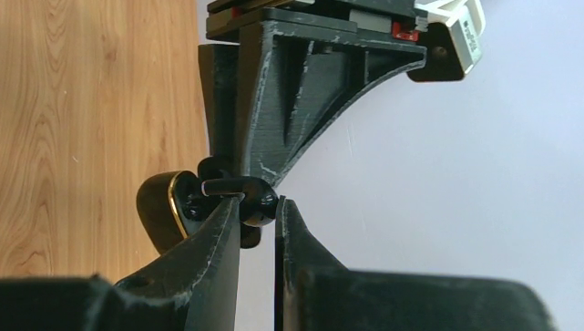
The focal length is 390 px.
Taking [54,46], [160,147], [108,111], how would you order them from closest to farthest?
[54,46], [108,111], [160,147]

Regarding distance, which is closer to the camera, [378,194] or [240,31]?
[240,31]

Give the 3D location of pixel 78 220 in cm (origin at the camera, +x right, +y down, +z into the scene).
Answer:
(-19.6, 5.0, 34.7)

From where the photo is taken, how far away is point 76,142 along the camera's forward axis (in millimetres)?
360

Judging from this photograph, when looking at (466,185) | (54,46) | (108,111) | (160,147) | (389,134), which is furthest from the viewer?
(389,134)

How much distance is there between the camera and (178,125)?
57.0 cm

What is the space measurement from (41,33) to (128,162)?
0.158 m

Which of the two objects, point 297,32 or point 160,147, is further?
point 160,147

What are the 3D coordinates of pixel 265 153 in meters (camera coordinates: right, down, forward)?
(-0.012, -0.005, 0.178)

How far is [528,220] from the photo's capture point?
53.1 centimetres

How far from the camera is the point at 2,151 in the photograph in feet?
0.923

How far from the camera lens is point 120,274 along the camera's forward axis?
39.0cm

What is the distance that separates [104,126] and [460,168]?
0.465 m

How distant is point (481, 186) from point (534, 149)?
85mm

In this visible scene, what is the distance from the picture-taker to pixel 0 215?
27.2cm

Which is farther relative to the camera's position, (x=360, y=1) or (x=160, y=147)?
(x=160, y=147)

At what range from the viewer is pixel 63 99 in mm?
352

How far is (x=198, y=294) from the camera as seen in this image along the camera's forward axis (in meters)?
0.067

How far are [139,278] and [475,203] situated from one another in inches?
21.63

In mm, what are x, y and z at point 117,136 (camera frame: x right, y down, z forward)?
(-195, -33, 425)

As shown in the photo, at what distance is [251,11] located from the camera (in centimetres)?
17.0

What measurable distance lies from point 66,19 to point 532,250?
24.12 inches

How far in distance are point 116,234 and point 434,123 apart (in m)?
0.450
